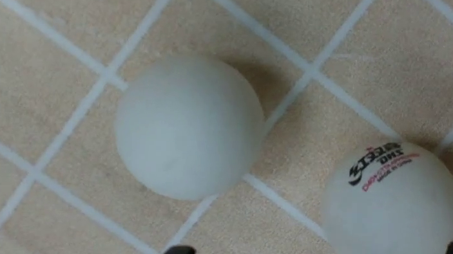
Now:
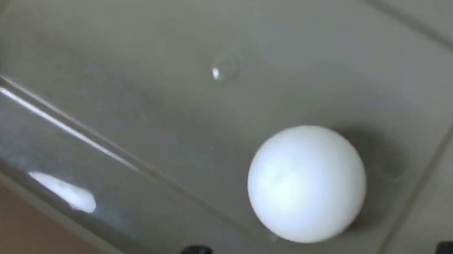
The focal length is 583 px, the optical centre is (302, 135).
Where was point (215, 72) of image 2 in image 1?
out of view
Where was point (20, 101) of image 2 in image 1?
out of view
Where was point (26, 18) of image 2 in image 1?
out of view
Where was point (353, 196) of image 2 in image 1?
moved
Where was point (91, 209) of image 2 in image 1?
out of view
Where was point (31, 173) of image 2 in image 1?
out of view
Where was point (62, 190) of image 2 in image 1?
out of view
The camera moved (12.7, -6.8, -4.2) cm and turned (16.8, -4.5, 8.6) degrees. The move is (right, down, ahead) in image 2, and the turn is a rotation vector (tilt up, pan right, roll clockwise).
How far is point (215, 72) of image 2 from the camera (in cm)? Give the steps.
In image 1: out of view, so can't triangulate
Depth ~ 22.0 cm
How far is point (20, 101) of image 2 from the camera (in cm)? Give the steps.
In image 1: out of view, so can't triangulate
Depth ~ 22.2 cm
